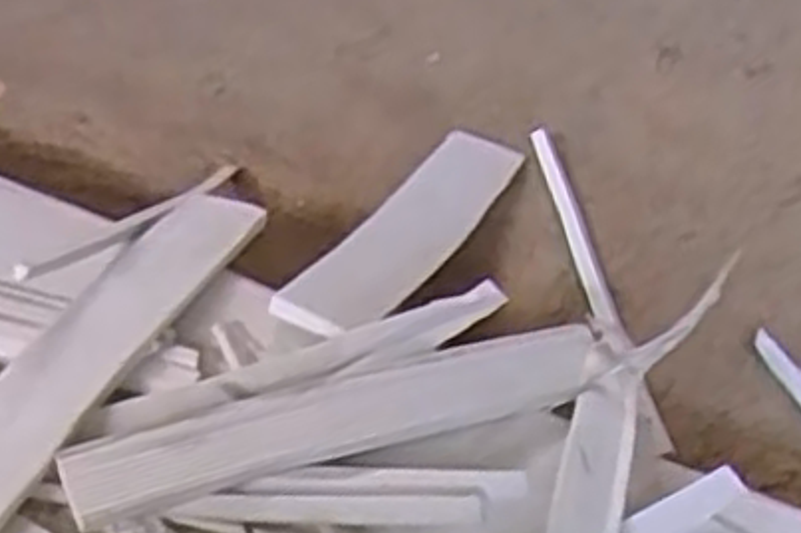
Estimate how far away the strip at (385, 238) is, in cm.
77.9
